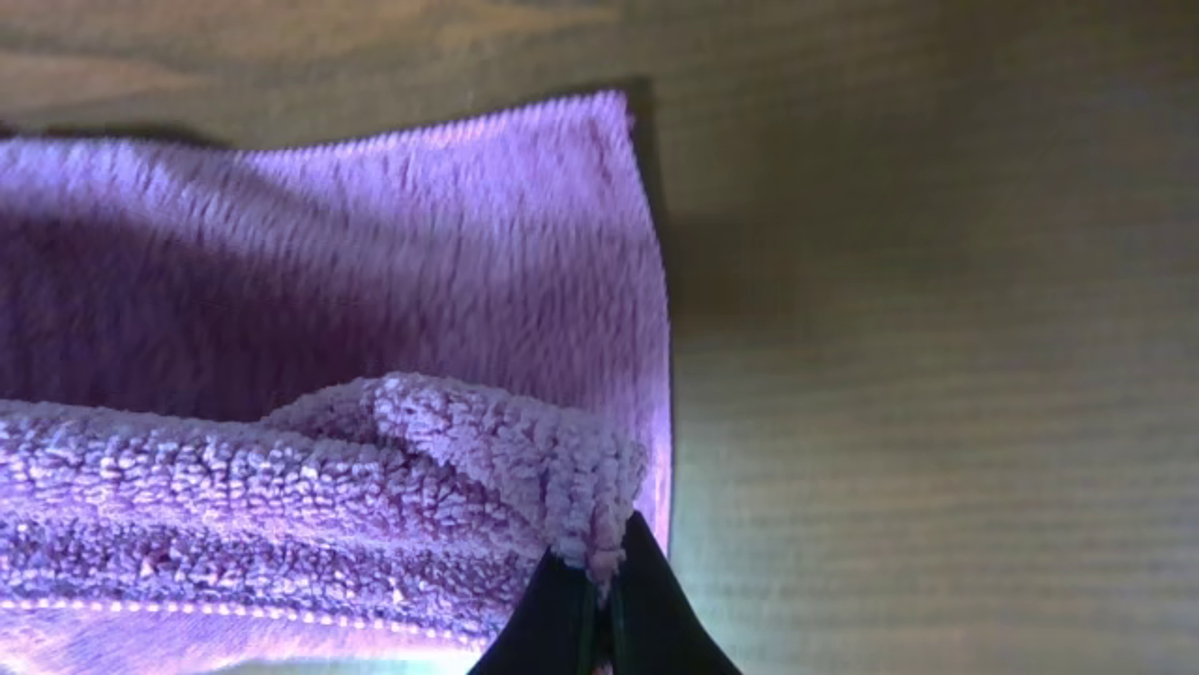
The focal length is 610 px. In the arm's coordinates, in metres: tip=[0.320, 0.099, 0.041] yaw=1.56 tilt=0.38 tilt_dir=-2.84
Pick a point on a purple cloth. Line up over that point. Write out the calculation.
Purple cloth: at (235, 527)
Where the gripper would land: (621, 462)
Offset right in the image ≈ -0.072 m
Offset up in the image ≈ -0.004 m
Image right, in the arm's axes = (cos(yaw), sin(yaw)) = (cos(1.56), sin(1.56)) = (0.011, 1.000)
Image up, in the arm's axes = (-sin(yaw), cos(yaw)) = (-1.000, 0.011)
Move = offset right × image right + offset up × image up = -0.072 × (0.011, 1.000) + (-0.004) × (-1.000, 0.011) = (0.003, -0.072) m
Target = tip + move = (0.320, 0.099) + (0.003, -0.072) = (0.323, 0.027) m
Distance to move = √(0.003² + (-0.072)²) = 0.072 m
Lined up to begin with (within 0.02 m)? 0.072 ≥ 0.02, so no
